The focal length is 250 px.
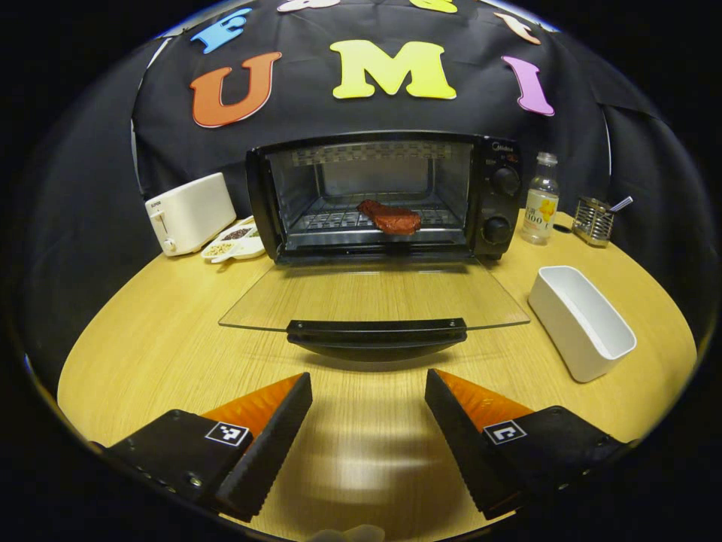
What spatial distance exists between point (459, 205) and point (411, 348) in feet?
0.73

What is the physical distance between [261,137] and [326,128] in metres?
0.18

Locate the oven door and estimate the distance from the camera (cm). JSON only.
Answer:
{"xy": [373, 297], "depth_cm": 27.0}

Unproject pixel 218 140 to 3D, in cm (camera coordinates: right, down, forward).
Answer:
(-41.1, -42.5, 49.9)

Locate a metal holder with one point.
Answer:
(593, 220)

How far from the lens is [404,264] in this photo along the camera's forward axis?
321mm

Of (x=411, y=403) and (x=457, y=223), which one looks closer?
(x=411, y=403)

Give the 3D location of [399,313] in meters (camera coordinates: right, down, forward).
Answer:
(0.040, 0.050, 0.243)

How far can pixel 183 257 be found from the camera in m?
0.42

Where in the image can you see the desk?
(139,354)

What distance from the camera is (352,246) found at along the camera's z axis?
310 millimetres

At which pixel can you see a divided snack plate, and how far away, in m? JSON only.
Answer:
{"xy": [234, 240], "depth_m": 0.415}

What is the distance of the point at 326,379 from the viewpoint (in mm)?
181

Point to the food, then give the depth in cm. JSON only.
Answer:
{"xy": [389, 217], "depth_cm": 29.5}

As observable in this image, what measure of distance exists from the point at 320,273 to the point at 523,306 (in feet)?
0.85

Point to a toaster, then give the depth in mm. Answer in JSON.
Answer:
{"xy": [190, 213], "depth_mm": 390}

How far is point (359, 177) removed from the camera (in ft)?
1.53

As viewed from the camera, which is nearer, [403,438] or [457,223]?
[403,438]

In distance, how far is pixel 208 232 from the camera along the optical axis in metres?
0.45

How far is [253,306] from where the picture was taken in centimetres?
27.3

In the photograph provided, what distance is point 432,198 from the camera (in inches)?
16.80

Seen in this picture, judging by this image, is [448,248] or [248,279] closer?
[448,248]

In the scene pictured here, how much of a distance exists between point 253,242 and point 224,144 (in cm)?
41.4
